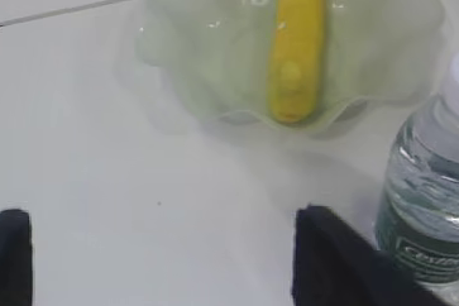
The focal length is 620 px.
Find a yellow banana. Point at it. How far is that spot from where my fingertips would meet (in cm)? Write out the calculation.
Where the fingertips would meet: at (163, 272), depth ≈ 12.0 cm
Yellow banana: at (299, 14), depth ≈ 47.0 cm
Forward = object depth − fingertip depth = 47.0 − 12.0 = 35.0 cm
Right of the fingertips ≈ 11.0 cm
Down from the fingertips ≈ -9.2 cm
Total distance = √(forward² + right² + down²) = √(35.0² + 11.0² + (-9.2)²) = 37.8 cm
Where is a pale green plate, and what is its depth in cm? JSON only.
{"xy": [209, 19], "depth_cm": 52.4}
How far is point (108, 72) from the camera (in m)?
0.528
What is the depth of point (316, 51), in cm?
45.3
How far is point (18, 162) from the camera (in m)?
0.486
